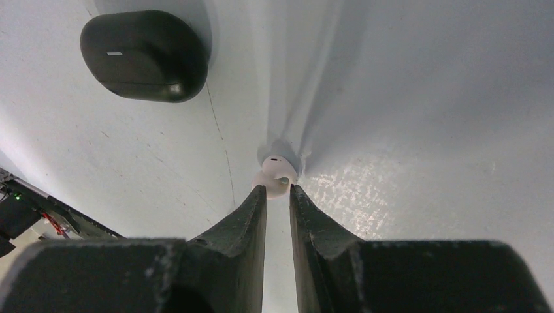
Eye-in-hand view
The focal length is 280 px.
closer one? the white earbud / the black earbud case black earbud case
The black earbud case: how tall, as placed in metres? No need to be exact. 0.02
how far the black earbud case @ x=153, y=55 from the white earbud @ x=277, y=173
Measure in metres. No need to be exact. 0.08
